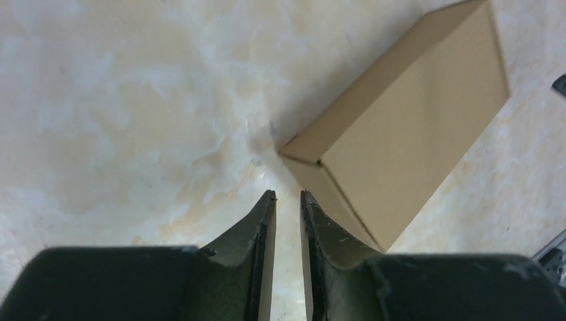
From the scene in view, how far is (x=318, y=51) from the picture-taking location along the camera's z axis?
0.670 feet

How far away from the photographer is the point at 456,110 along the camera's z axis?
21.0cm

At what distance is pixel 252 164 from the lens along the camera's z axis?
0.196 metres

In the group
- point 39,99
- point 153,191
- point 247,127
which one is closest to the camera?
point 39,99

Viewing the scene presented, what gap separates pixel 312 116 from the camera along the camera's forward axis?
21.2 cm

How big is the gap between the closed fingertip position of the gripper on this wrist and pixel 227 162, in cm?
5.8

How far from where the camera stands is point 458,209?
327 millimetres

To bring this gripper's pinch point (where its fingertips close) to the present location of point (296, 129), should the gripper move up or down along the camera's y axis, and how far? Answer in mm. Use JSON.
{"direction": "up", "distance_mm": 42}

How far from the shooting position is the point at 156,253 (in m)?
0.033

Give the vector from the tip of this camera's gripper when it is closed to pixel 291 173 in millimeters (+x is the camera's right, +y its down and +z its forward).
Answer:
(3, -10, 63)

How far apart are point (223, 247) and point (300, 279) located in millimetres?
176

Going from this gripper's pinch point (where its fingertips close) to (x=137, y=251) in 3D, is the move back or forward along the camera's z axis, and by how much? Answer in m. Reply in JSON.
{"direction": "back", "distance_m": 0.115}

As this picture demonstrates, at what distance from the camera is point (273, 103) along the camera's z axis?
195 millimetres

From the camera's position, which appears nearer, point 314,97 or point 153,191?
point 153,191

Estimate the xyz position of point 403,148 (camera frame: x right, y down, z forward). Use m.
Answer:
(0.076, -0.008, 0.190)

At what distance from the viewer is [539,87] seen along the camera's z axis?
366mm

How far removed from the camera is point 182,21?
0.525 ft

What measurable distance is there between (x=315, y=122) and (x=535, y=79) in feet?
1.099

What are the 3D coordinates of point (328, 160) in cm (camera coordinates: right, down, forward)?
(2.3, 0.0, 16.3)

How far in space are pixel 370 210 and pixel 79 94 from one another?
176mm

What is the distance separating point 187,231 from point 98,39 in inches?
4.63

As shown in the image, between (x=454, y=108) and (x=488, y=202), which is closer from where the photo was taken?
(x=454, y=108)

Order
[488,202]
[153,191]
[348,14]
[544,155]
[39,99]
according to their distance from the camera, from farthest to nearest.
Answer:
[544,155], [488,202], [348,14], [153,191], [39,99]

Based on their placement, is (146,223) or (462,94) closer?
(146,223)

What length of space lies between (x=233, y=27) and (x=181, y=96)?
2.07 inches

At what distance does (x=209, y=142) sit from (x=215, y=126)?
11 millimetres

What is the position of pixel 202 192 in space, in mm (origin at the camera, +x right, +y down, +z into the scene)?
(-54, 20, 183)
